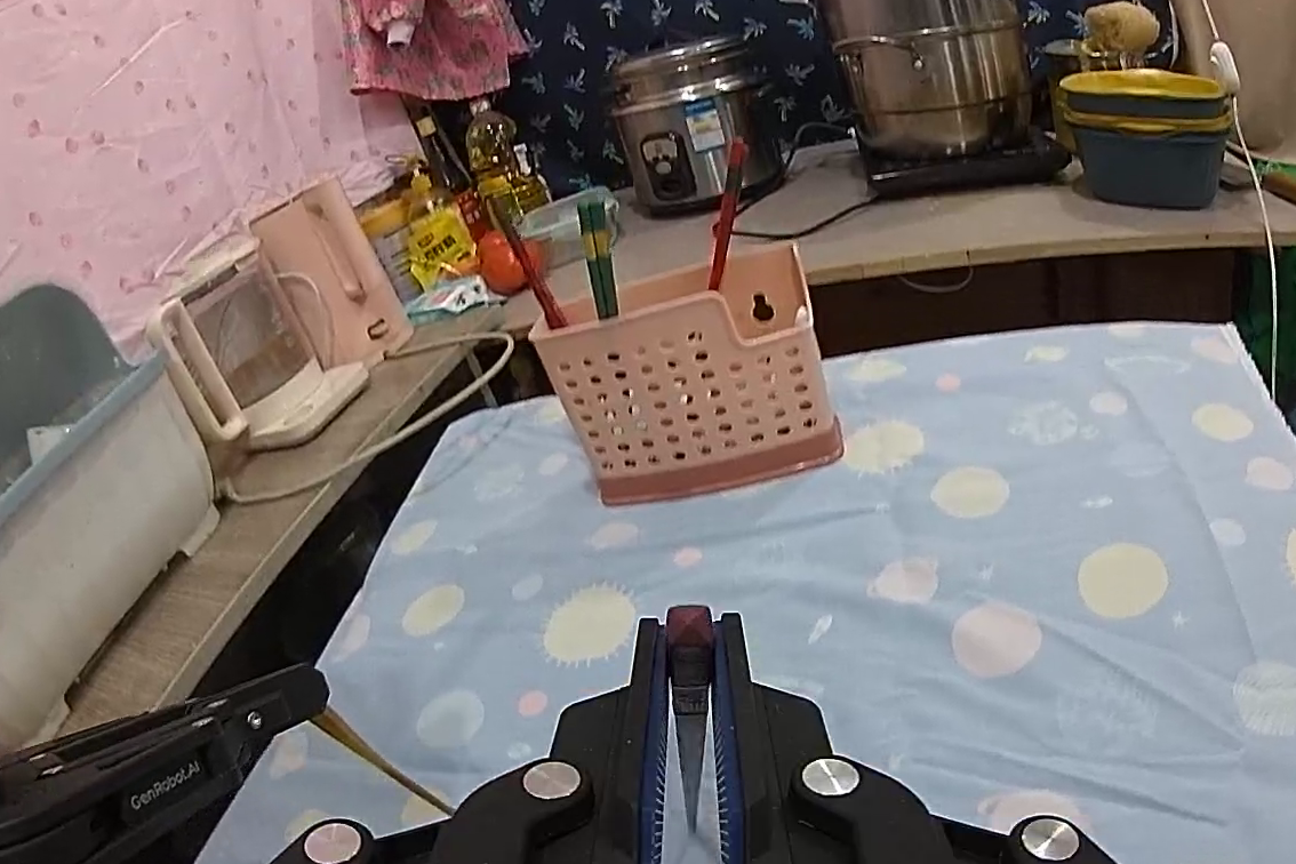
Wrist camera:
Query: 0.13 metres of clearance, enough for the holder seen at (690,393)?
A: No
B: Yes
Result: A
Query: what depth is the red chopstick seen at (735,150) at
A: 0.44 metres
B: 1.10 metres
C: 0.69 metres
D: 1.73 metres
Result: A
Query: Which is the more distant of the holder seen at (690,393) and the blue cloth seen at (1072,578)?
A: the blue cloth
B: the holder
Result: B
